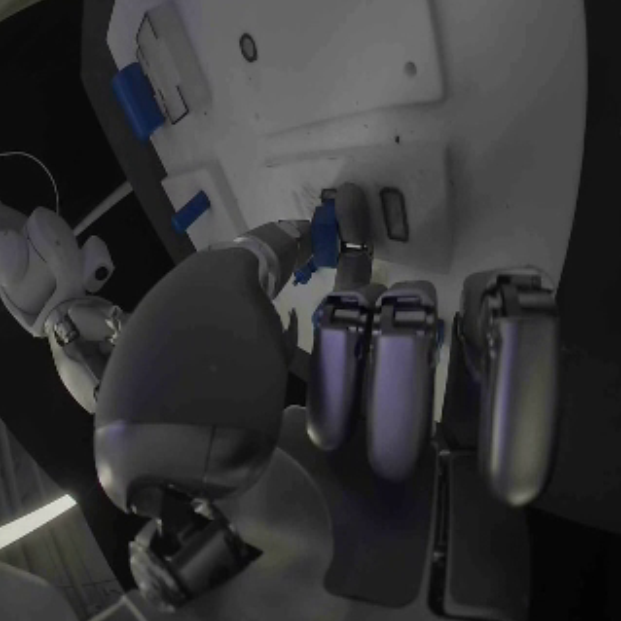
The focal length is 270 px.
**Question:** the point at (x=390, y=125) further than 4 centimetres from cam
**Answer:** yes

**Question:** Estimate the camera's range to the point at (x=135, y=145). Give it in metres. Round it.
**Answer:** 0.34 metres

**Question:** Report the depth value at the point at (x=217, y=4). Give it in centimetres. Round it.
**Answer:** 9 centimetres

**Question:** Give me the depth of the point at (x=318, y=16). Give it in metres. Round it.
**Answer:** 0.08 metres

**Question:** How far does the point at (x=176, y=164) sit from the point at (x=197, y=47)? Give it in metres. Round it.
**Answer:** 0.15 metres

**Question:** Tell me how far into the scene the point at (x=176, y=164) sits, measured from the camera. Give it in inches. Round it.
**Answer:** 10 inches

